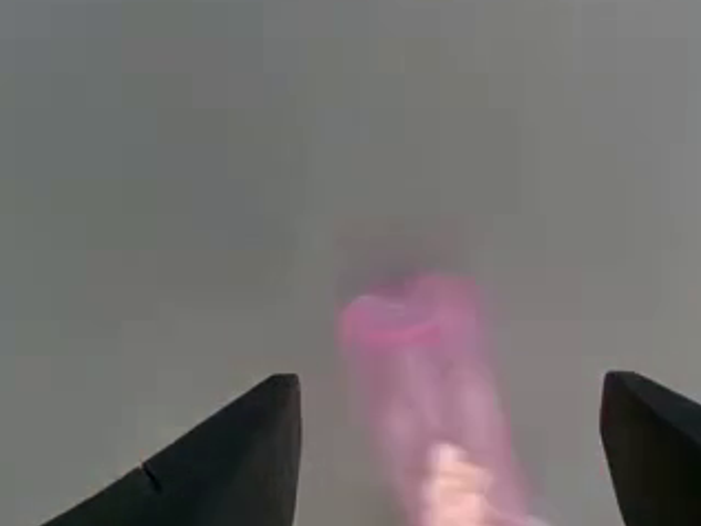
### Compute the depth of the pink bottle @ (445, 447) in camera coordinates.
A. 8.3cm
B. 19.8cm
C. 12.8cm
C

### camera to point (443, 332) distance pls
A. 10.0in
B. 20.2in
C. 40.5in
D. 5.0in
D

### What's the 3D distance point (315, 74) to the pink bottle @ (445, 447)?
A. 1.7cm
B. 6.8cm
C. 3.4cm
B

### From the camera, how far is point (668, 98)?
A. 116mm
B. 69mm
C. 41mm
A

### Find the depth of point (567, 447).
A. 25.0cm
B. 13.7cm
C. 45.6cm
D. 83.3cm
B

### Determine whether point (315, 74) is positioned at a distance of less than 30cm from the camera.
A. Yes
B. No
A

